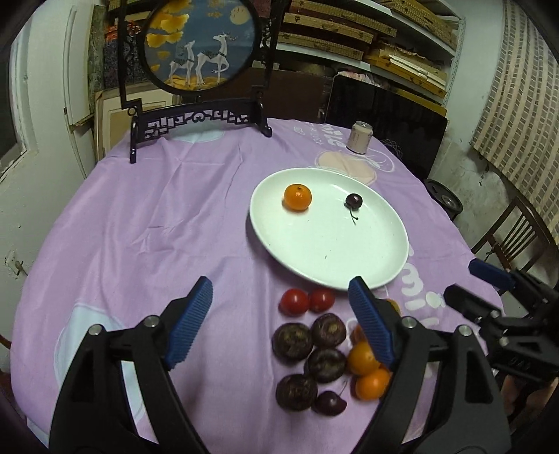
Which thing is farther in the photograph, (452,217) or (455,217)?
(455,217)

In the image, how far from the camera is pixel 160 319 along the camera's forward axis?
7.1 centimetres

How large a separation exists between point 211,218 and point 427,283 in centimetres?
36.3

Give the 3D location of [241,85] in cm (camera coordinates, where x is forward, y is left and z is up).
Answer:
(104.2, 21.7, 78.6)

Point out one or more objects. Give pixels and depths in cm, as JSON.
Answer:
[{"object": "tabletop", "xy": [157, 216], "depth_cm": 29.4}, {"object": "dark cherry", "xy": [331, 402], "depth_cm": 14.2}]

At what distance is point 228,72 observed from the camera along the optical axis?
446 millimetres

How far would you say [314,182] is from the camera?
0.402m

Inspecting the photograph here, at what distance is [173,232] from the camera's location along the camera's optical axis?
0.915 ft

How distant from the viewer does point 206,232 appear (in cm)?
29.1

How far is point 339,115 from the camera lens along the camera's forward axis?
1.132 m

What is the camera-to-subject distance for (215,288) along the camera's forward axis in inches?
9.23

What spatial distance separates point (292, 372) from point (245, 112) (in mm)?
625

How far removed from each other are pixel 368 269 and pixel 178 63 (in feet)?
1.890

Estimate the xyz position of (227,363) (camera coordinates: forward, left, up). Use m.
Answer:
(0.175, 0.052, -0.140)

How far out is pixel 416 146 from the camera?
1.256m

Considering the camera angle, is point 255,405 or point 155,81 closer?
point 255,405

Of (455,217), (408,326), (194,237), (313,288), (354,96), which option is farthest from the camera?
(455,217)

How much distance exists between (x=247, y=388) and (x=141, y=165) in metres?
0.468
